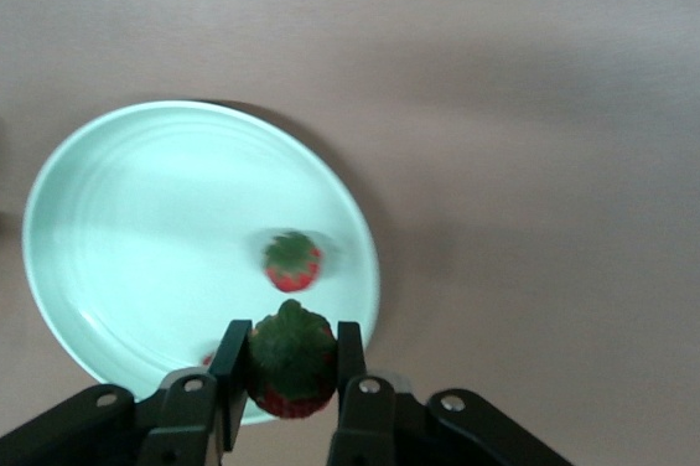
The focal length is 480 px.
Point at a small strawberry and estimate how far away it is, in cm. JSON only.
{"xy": [293, 257], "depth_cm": 25.2}
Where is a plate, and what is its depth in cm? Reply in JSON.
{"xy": [155, 207], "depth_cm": 27.8}
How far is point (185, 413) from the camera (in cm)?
10.4
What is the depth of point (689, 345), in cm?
27.5
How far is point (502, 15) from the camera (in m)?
0.231
